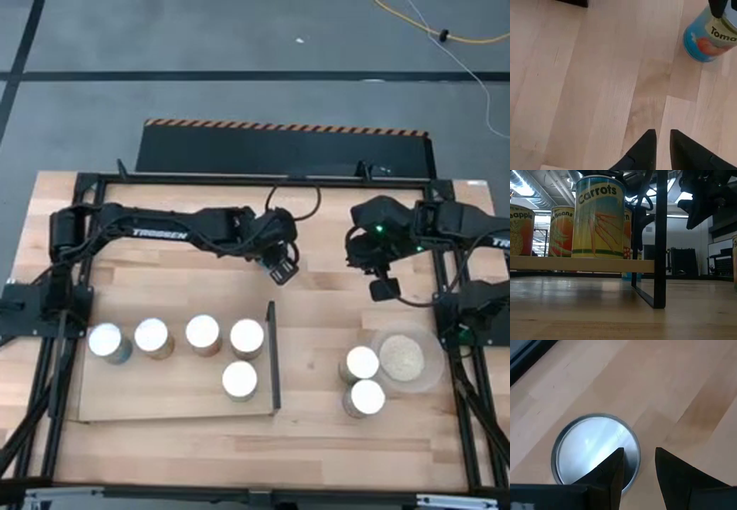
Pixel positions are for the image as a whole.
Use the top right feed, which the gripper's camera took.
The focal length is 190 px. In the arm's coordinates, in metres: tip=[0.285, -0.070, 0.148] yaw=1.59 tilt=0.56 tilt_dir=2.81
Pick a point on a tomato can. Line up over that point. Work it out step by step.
Tomato can: pixel (728, 27)
Where the gripper would land: (629, 140)
Gap right in the image ~ 0.094 m
Gap up in the image ~ 0.121 m
Image right, in the arm's axes = (cos(yaw), sin(yaw)) = (cos(1.59), sin(1.59)) = (-0.019, 1.000)
Image up, in the arm's axes = (-sin(yaw), cos(yaw)) = (-1.000, -0.019)
Move = gap right * image right + gap up * image up = 0.094 * (-0.019, 1.000) + 0.121 * (-1.000, -0.019) = (-0.123, 0.092) m
Goal = tip + move = (0.285, -0.070) + (-0.123, 0.092) = (0.162, 0.022) m
Distance to move = sqrt((-0.123)**2 + 0.092**2) = 0.154 m
Lined up already (within 0.02 m)? 0.154 >= 0.02, so no
